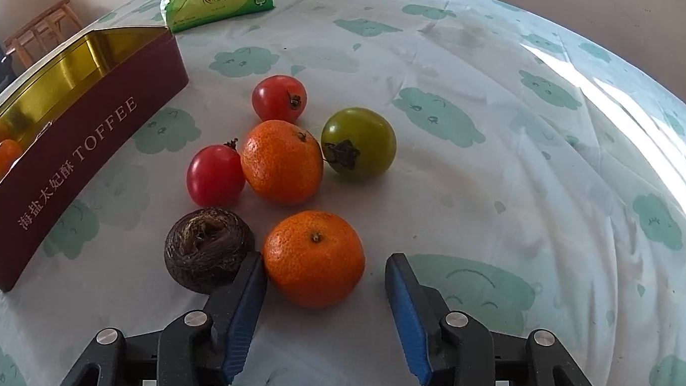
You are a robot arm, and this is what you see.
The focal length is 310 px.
If this photo were cropped to just its right half, would most of the green tissue pack survive the crop? Answer in JSON. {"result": "no"}
Using column numbers that increase to the right, is the column of the green tomato at (358,141) the bigger number compared with the dark fruit at (207,246)? Answer in JSON. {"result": "yes"}
After applying np.flipud to the image, which would appear lower, the green tomato at (358,141) or the mandarin at (313,255)? Answer in JSON. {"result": "the green tomato"}
If the green tomato at (358,141) were nudged slightly rightward in the image, would it get farther sideways from the green tissue pack? Answer in JSON. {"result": "yes"}
In image coordinates where y increases downward, which object has the bigger y value: the green tomato at (358,141) or the dark fruit at (207,246)? Answer in JSON. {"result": "the dark fruit"}
From the camera's view, which side of the dark fruit at (207,246) faces away from the mandarin at (313,255), left or right, so a sideways reach there won't hit the mandarin at (313,255)? Answer in JSON. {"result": "left"}
